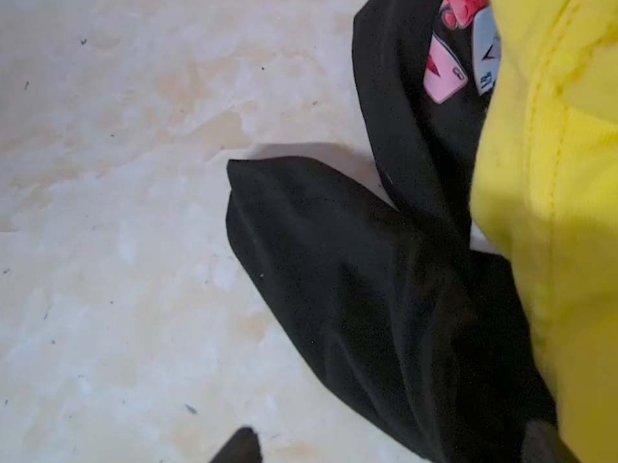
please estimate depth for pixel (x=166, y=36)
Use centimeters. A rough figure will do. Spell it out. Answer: thirty-one centimetres
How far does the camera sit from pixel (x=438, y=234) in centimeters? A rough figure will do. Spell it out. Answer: eighteen centimetres
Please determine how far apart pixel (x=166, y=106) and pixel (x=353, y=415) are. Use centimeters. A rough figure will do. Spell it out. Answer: twenty-one centimetres
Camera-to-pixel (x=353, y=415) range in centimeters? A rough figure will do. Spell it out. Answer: twenty centimetres
